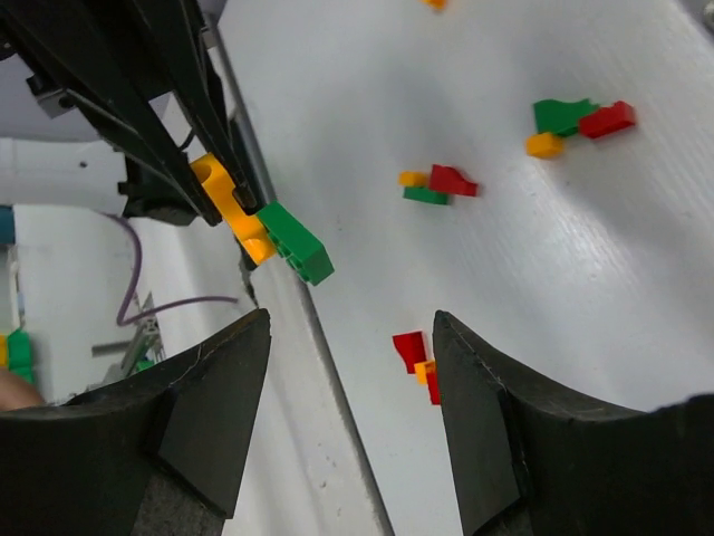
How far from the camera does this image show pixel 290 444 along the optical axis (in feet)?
1.717

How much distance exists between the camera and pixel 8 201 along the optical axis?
400mm

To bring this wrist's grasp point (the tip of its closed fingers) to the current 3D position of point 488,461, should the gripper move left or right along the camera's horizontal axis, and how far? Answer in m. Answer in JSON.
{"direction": "right", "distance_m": 0.029}

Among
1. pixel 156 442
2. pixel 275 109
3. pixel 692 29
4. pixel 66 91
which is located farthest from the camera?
pixel 275 109

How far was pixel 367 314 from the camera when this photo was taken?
402mm

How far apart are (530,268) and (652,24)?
0.477 feet

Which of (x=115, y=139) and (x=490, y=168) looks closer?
(x=115, y=139)

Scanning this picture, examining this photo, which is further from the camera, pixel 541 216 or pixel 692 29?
pixel 541 216

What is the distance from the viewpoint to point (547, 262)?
27.3 cm

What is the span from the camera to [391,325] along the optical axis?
0.380m

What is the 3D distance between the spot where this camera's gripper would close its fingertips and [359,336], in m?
0.267

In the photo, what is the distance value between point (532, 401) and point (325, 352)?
39.3 cm

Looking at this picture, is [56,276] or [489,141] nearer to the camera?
[489,141]

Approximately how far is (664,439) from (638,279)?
0.228 metres

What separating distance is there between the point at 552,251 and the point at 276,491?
1.588 feet

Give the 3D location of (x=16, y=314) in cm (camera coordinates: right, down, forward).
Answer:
(-159.0, 22.1, 196.6)

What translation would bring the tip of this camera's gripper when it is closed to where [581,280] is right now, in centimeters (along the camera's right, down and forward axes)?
(13.3, -0.9, 10.8)

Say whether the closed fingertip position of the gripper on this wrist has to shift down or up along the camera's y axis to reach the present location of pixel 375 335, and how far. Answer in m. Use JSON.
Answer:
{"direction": "down", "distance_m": 0.044}

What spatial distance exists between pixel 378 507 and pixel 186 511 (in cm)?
36.9

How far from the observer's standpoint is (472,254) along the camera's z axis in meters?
0.314

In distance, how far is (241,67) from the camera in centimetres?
56.9

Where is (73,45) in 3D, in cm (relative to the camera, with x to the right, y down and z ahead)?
(-9.3, -7.0, 13.8)

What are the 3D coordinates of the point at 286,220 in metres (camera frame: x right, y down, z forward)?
(-0.028, -0.016, 0.155)

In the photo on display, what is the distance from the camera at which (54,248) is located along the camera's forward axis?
2.156 metres

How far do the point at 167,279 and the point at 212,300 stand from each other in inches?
9.18

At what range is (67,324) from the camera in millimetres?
2013

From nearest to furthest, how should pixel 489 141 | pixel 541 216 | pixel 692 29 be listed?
pixel 692 29 → pixel 541 216 → pixel 489 141
